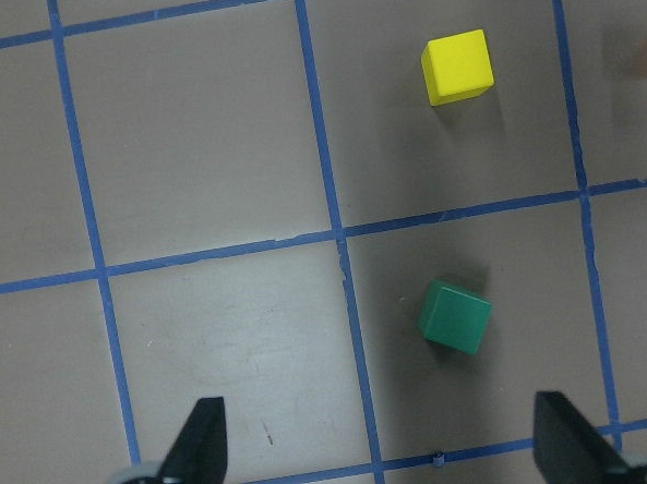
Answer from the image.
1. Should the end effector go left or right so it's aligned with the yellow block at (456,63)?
Easy: right.
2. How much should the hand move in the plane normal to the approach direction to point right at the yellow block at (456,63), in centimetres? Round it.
The gripper should go 9 cm to the right and 16 cm up.
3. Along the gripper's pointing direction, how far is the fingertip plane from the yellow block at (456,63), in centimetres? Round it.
30 cm or so.
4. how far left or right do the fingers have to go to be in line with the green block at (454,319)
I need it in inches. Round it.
That's 4 in to the right.
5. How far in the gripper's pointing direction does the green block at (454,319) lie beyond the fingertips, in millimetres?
Close to 283 mm.
